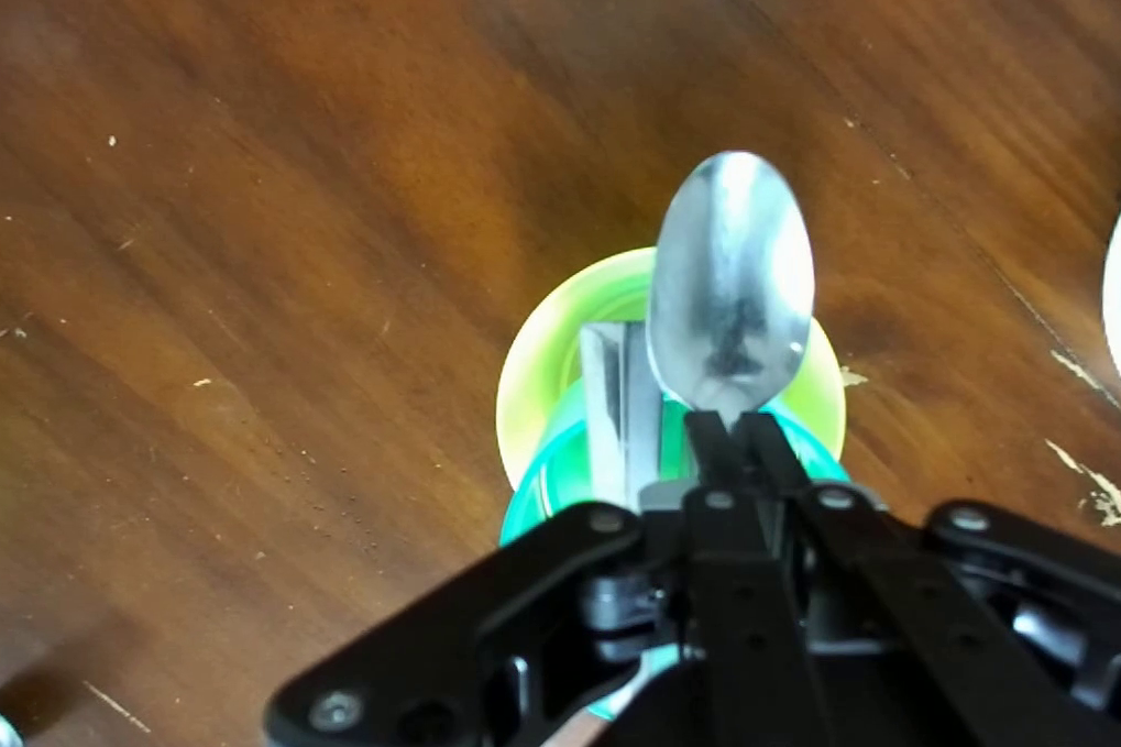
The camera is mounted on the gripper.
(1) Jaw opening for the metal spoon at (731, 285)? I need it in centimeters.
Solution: 3.3
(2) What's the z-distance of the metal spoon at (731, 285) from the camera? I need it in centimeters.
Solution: 16.2
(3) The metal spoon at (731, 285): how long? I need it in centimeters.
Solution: 5.2
